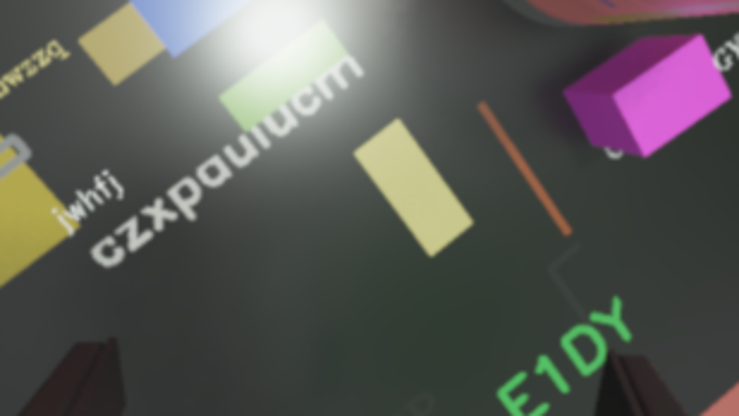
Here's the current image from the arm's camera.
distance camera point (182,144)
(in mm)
Its depth is about 216 millimeters.

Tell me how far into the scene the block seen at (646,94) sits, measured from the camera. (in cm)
That's 21.2 centimeters.

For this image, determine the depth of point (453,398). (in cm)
Somewhere near 24.9 centimeters.

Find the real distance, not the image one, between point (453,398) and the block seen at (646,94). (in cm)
It's about 11.2 centimeters.

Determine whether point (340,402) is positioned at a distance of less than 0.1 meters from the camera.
No.

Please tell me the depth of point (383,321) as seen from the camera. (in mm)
The camera is 239 millimeters from point (383,321).

